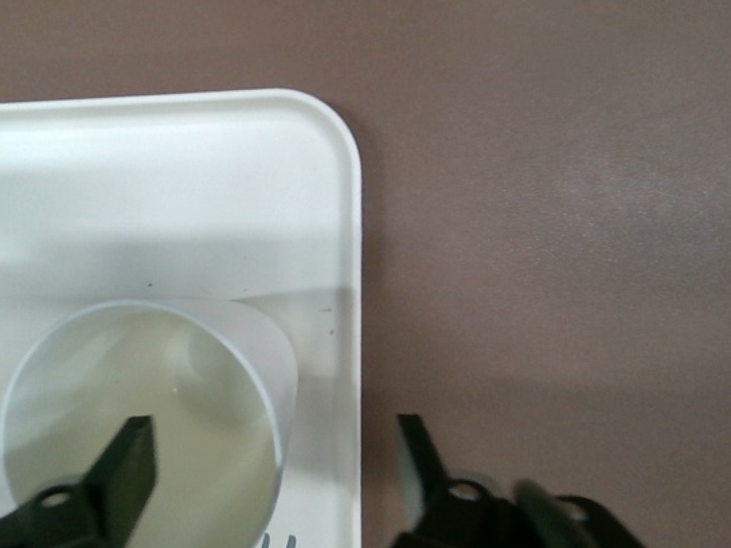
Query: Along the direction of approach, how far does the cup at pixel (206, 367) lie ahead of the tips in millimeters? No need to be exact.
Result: 50 mm.
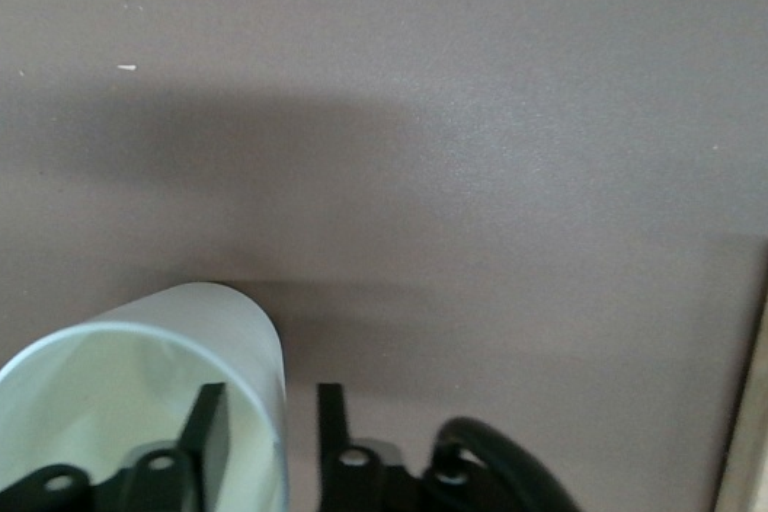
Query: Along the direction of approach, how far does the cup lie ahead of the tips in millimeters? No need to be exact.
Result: 25 mm.
